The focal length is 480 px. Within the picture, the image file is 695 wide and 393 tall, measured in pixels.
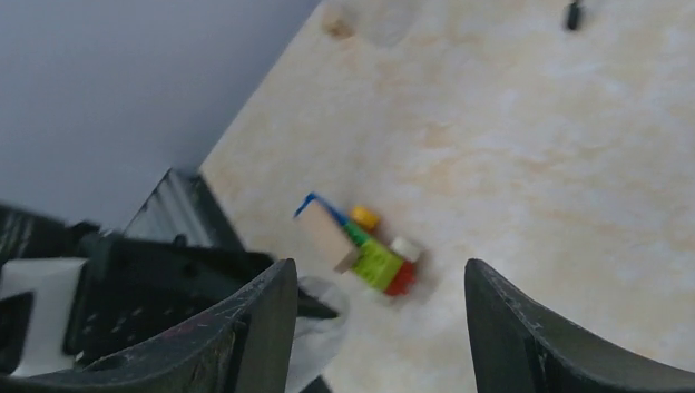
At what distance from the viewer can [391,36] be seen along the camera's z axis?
0.57 meters

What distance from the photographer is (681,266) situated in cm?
29.7

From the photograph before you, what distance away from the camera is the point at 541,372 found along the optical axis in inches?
2.88

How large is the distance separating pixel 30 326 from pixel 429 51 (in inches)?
16.70

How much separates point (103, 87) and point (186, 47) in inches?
4.75

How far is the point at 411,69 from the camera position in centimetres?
52.6

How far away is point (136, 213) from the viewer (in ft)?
2.59

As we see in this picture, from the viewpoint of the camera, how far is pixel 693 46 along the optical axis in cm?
34.1

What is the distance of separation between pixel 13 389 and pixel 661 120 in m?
0.40

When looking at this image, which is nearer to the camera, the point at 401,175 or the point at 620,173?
the point at 620,173

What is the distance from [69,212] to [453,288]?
595 millimetres

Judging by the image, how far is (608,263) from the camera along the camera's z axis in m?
0.33

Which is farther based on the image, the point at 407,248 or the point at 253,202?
the point at 253,202

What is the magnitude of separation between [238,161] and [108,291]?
429 mm

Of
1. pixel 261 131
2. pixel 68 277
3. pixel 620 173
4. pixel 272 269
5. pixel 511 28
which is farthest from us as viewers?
pixel 261 131

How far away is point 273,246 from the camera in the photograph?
1.862ft

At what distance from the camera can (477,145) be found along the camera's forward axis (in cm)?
43.5

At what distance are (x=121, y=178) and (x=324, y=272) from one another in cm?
41.1

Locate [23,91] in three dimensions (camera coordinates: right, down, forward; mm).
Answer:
(-395, -128, 628)

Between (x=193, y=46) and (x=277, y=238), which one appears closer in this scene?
(x=277, y=238)

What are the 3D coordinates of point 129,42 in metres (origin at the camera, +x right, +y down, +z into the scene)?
(-0.281, -0.200, 0.656)

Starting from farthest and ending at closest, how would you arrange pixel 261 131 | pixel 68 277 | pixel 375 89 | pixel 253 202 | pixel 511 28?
pixel 261 131
pixel 253 202
pixel 375 89
pixel 511 28
pixel 68 277

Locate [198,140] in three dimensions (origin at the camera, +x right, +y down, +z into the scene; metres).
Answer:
(-0.229, -0.087, 0.777)
